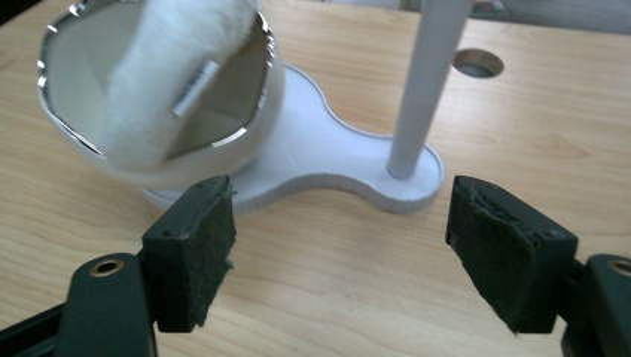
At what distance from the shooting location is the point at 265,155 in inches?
9.49

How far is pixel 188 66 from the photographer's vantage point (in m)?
0.120

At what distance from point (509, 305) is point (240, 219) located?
0.585 ft

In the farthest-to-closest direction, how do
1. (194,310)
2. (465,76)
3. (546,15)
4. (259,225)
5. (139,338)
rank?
1. (546,15)
2. (465,76)
3. (259,225)
4. (194,310)
5. (139,338)

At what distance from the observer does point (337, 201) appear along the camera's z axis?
0.229 meters

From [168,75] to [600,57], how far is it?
0.398 m

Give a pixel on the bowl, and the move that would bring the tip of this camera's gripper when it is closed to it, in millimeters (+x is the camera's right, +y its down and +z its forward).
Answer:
[75, 140], offset (-131, -26, 51)

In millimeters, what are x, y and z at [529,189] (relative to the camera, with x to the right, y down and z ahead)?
(152, 8, 228)

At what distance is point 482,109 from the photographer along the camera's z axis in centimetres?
27.9

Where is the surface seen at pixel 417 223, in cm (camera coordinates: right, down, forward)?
(6.9, 3.1, 21.6)

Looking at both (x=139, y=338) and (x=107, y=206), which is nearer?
(x=139, y=338)

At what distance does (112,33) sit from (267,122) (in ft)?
0.372

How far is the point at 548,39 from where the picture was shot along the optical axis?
0.338m

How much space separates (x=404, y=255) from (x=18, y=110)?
1.200ft

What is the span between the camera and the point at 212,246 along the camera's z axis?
8.0cm

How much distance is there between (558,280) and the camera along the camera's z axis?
6.7 centimetres

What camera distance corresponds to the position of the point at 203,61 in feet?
0.402

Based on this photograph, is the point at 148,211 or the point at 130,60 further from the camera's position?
the point at 148,211
